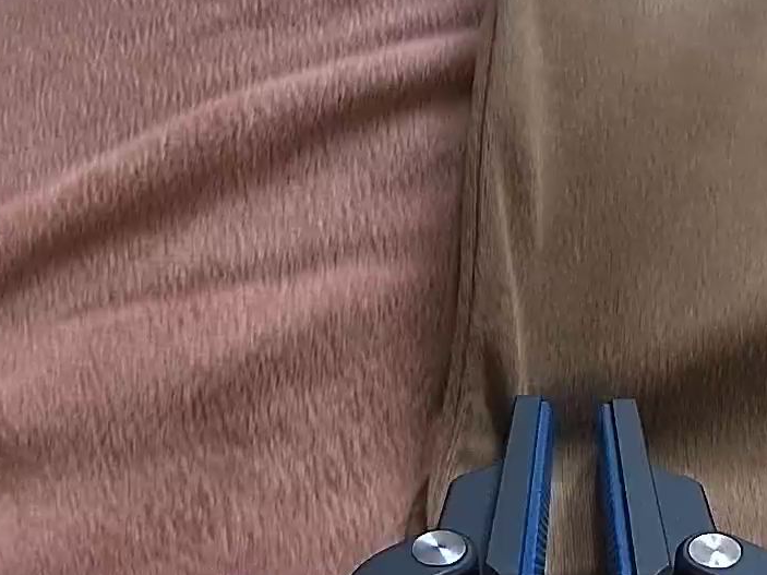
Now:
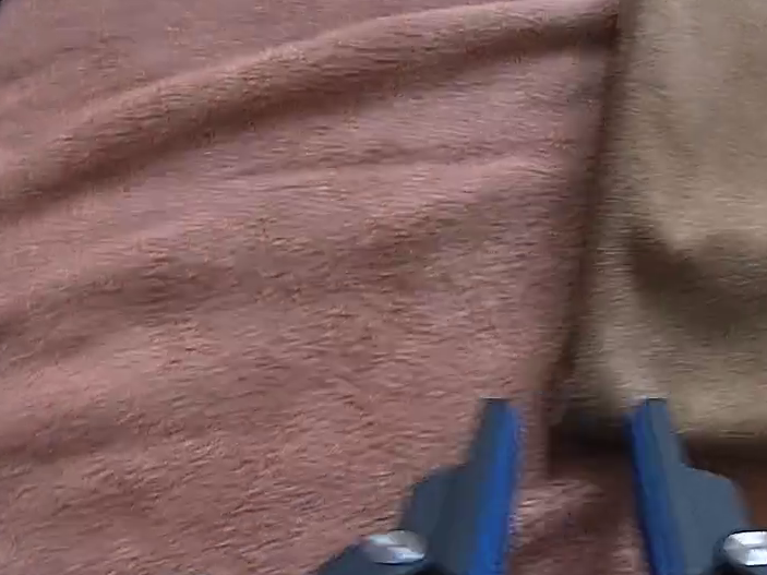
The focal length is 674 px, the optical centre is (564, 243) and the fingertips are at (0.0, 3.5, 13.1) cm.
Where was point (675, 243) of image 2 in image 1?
[546, 363]
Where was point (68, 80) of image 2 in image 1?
out of view
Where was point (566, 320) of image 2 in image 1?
[420, 466]
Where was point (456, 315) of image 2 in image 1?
[296, 469]
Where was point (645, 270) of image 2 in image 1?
[498, 400]
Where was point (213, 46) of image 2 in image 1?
[41, 161]
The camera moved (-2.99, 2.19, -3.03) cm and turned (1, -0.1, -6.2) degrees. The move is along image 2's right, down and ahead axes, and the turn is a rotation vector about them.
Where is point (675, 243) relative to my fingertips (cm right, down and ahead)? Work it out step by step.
Same point in image 1: (546, 363)
Lens distortion: small
With the camera's turn undone = (546, 363) rotated by (-1, 0.1, 6.2) degrees = (534, 373)
Shift in x = 534 − 675 = -141 px
Pixels from centre = 534 − 564 = -30 px
Depth = (focal length × move right − pixels from centre × move ahead) ÷ shift = (674 × (-2.99) − (-30) × (-3.03)) ÷ (-141) = (-2015.26 − 90.9) ÷ (-141) = -2106.16 ÷ (-141) = 14.9 cm
Right of the camera = (x − centre x) × depth ÷ focal length = (675 − 564) × 14.9 ÷ 674 = 2.5 cm
Down from the camera = (y − centre y) × depth ÷ focal length = (243 − 243) × 14.9 ÷ 674 = 0.0 cm
From the fingertips = (right, down, depth) − fingertips = (2.5, 0.0, 14.9) − (0.0, 3.5, 13.1) = (2.5, -3.5, 1.8) cm
Between the fingers? no
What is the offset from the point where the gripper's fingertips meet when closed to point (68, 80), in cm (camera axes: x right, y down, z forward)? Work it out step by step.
Same point in image 1: out of view, so can't triangulate
Estimated depth ≈ 14.4 cm
Right of the camera ≈ -13.6 cm
Down from the camera ≈ -4.5 cm
From the fingertips = (right, down, depth) − fingertips = (-13.6, -4.5, 14.4) − (0.0, 3.5, 13.1) = (-13.6, -8.0, 1.3) cm
Between the fingers? no
